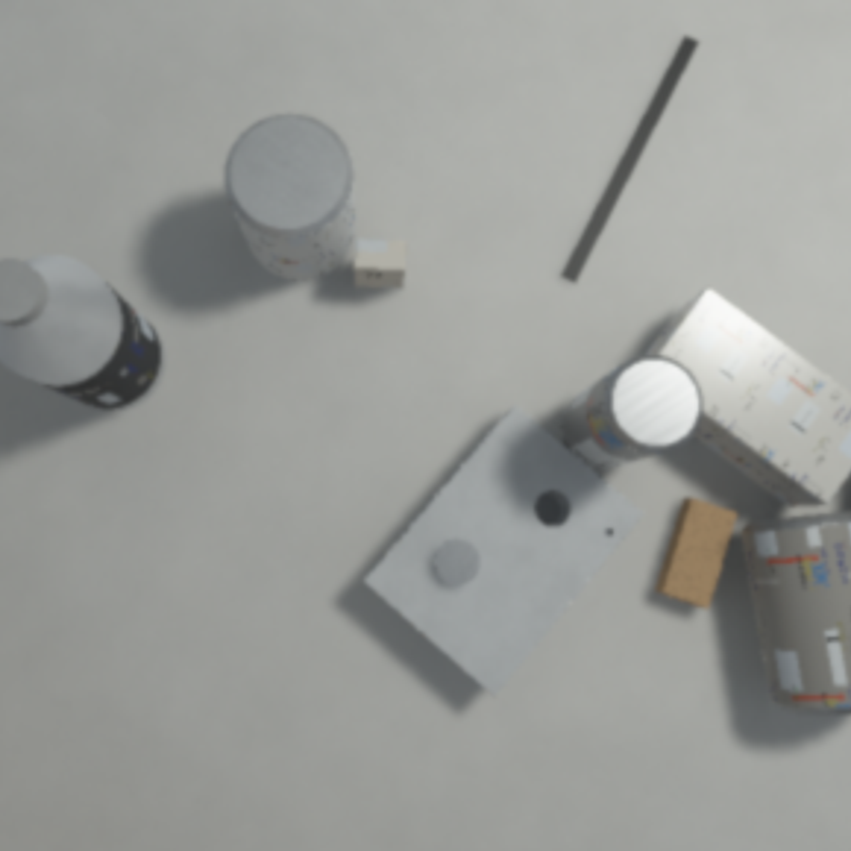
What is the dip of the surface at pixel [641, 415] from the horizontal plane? 0°.
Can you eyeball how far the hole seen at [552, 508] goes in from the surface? 3.6 centimetres.
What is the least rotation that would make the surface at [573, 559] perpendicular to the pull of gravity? 0°.
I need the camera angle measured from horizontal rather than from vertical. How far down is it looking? 84°.
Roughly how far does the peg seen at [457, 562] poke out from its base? 0.6 centimetres.
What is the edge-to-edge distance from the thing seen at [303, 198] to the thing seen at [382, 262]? 0.6 centimetres.
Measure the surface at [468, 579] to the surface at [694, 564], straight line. 14.4 centimetres.
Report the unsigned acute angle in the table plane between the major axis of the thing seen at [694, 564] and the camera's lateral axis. 71°.
